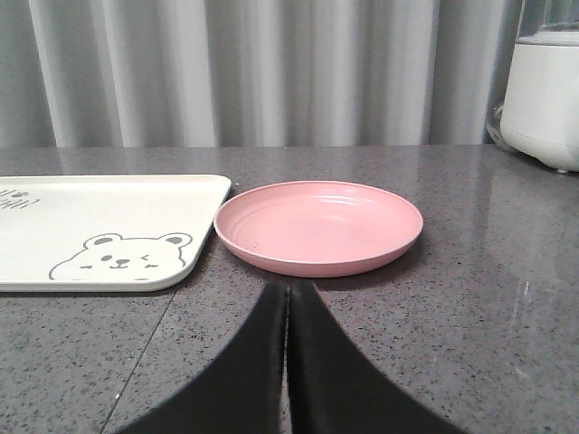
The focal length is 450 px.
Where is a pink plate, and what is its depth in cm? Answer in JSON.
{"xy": [319, 224], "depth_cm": 45.5}
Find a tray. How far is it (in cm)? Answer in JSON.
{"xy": [100, 226], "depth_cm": 46.8}
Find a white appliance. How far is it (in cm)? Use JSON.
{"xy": [546, 86], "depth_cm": 58.2}
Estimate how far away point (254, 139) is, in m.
0.82
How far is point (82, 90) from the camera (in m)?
0.81
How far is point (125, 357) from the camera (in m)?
0.29
